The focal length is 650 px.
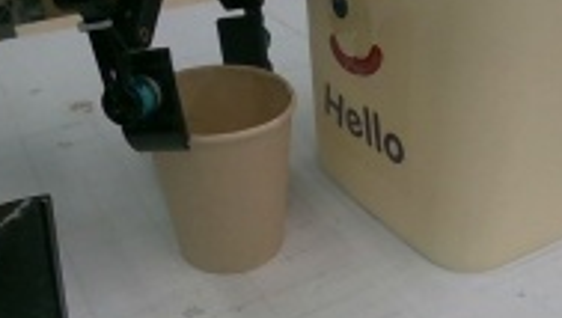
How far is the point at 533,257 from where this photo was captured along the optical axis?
1.023 feet

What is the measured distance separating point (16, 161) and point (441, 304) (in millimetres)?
280

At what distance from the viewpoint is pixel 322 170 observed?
0.388 meters

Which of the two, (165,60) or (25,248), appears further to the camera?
(165,60)

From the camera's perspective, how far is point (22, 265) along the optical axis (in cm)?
7.5

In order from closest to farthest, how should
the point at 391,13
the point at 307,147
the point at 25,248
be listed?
the point at 25,248
the point at 391,13
the point at 307,147

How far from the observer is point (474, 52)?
0.807ft

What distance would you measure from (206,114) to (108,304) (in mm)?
105

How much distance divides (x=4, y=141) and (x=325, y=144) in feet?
0.732

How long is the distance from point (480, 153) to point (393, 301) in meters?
0.077

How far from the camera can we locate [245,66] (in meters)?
0.323

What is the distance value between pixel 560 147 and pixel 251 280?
6.02 inches

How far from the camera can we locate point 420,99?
0.903 ft

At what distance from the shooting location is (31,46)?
600 millimetres

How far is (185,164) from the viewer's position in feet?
0.898

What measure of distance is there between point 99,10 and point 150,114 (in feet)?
0.136

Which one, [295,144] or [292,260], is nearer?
[292,260]

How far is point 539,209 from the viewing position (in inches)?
11.74

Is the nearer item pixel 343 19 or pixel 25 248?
pixel 25 248

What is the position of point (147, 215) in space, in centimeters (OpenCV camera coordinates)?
(-7.3, 3.1, 35.6)

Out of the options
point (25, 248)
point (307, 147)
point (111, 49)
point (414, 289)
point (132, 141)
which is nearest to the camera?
point (25, 248)

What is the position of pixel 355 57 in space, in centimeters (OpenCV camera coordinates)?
(3.6, -4.8, 31.0)

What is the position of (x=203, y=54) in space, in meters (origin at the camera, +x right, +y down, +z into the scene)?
(-0.065, -0.088, 0.559)
